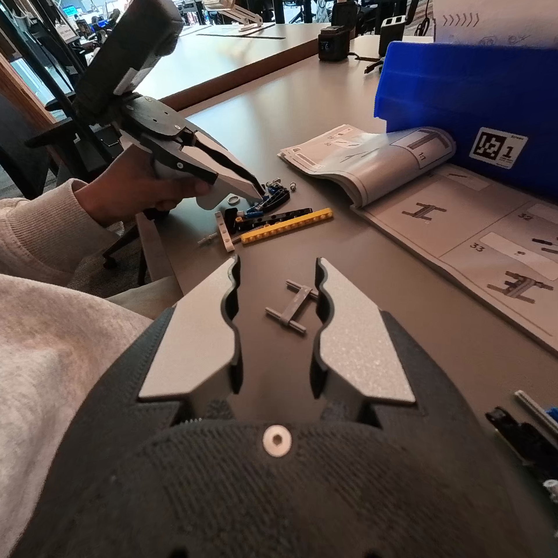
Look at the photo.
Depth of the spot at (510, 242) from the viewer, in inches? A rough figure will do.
approximately 8 inches

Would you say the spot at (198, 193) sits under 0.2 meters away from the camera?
nope

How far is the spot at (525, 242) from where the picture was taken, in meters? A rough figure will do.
approximately 0.19 meters

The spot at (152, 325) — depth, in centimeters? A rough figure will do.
approximately 8 centimeters

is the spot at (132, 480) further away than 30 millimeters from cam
yep

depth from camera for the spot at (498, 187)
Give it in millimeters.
approximately 230 millimeters

